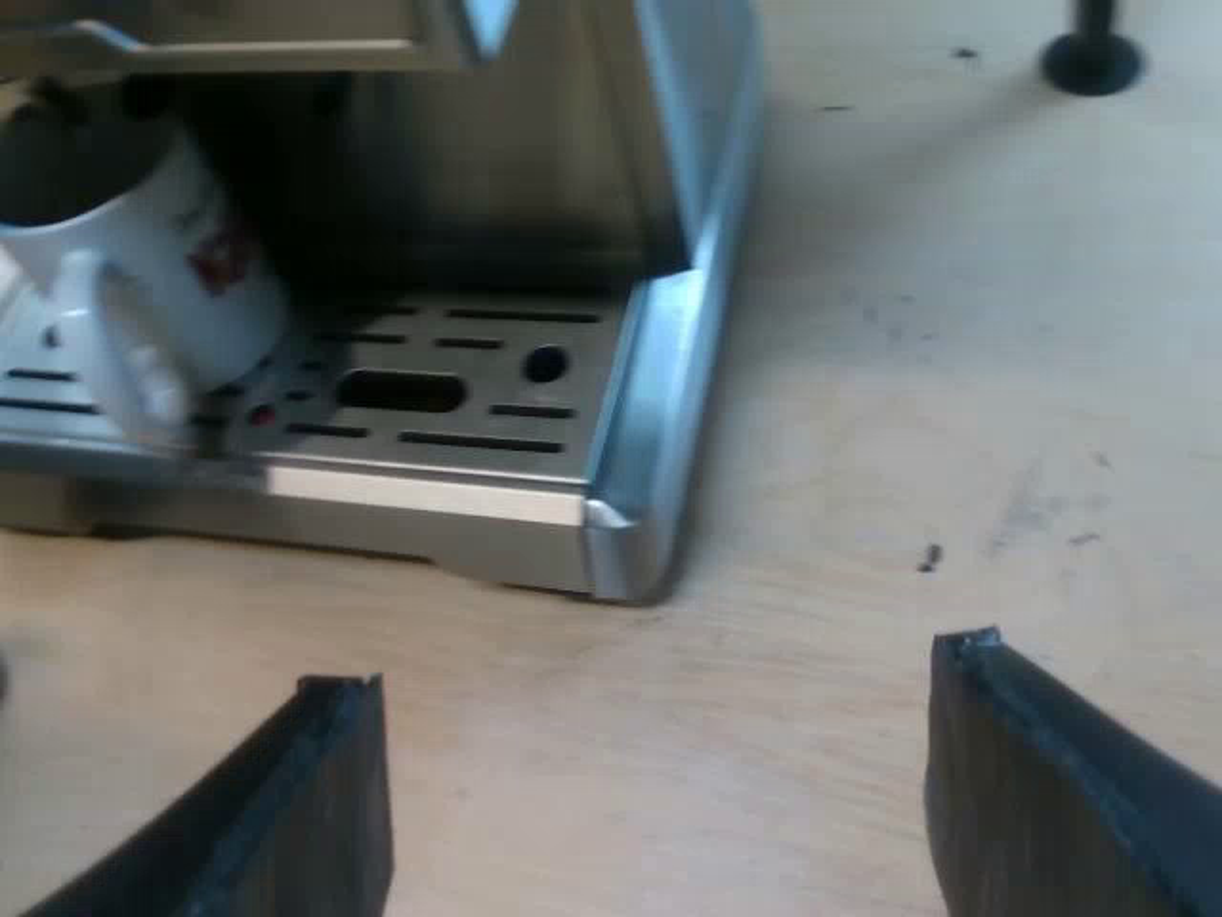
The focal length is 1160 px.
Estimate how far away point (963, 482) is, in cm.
45.8
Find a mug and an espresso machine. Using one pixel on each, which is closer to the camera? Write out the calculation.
Mug: at (121, 224), depth: about 40.2 cm
Espresso machine: at (489, 191), depth: about 46.4 cm
Comparison: 40.2 < 46.4
Closer to the camera: mug
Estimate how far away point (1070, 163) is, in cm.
54.5
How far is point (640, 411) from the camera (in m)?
0.435
